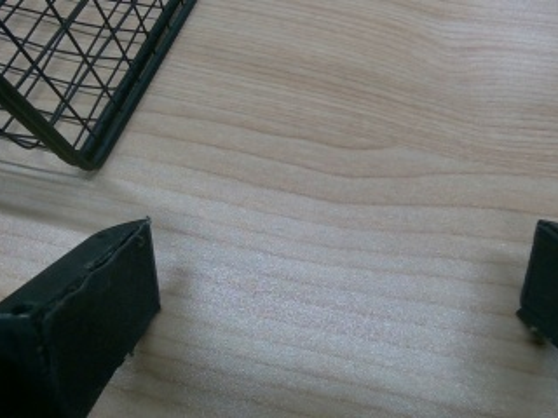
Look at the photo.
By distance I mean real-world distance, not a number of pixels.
Between pixel (206, 138) and pixel (340, 331), how far is it? No need to be exact.
Answer: My estimate is 7 centimetres.
Between pixel (7, 164) and pixel (250, 175), how far is it? No need to be exact.
Answer: My estimate is 7 centimetres.
Between pixel (557, 67) and pixel (464, 188), how far is it? No need to be exact.
Answer: My estimate is 6 centimetres.
Out of pixel (304, 338) and pixel (7, 164), which is closer in?
Answer: Going with pixel (304, 338).
How much distance separates the camera from pixel (464, 188)? No need to be exact.
Answer: 11 centimetres from the camera.
Pixel (557, 67) nearer to the lens than pixel (340, 331)? Yes or no?
Answer: no
